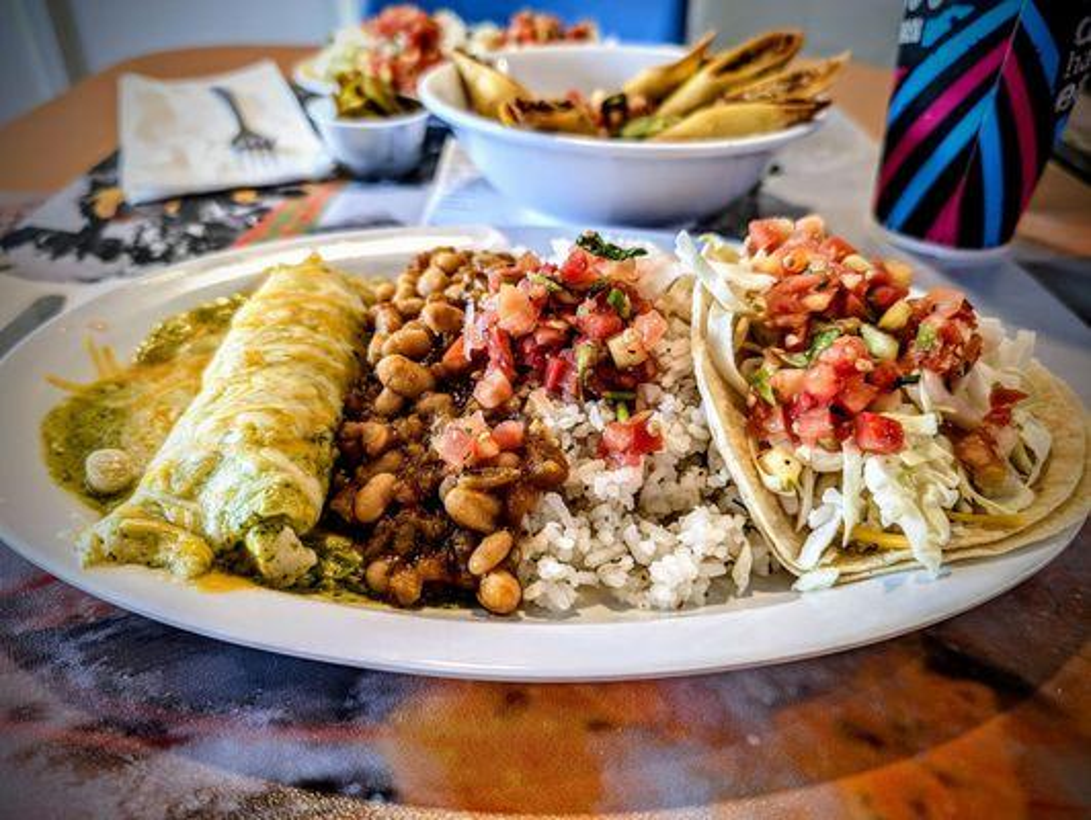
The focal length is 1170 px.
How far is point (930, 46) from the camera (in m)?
0.511
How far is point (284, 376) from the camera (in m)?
0.394
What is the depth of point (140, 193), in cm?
59.1
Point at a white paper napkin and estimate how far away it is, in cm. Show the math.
Position in the image: (206, 134)
Opposite edges: (122, 138), (312, 130)
Size in pixels = √((312 − 122)² + (138 − 130)²) = 190 px
Actual size ≈ 10.6 cm
Depth = focal length × actual size ÷ size in pixels = 1170 × 10.6 ÷ 190 = 65.3 cm
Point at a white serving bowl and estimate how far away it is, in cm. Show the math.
Position in the image: (599, 160)
Opposite edges: (423, 99), (755, 181)
Size in pixels = √((755 − 423)² + (181 − 99)²) = 342 px
Actual size ≈ 15.3 cm
Depth = focal length × actual size ÷ size in pixels = 1170 × 15.3 ÷ 342 = 52.3 cm
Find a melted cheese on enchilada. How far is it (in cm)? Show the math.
Position in the image: (249, 439)
Opposite edges: (175, 570), (343, 279)
Size in pixels = √((343 − 175)² + (570 − 279)²) = 336 px
Actual size ≈ 10.4 cm
Depth = focal length × actual size ÷ size in pixels = 1170 × 10.4 ÷ 336 = 36.2 cm
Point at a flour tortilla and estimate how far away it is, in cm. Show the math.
Position in the image: (966, 540)
Opposite edges: (716, 445), (1089, 499)
Size in pixels = √((1089 − 716)² + (499 − 445)²) = 377 px
Actual size ≈ 11.7 cm
Depth = focal length × actual size ÷ size in pixels = 1170 × 11.7 ÷ 377 = 36.3 cm
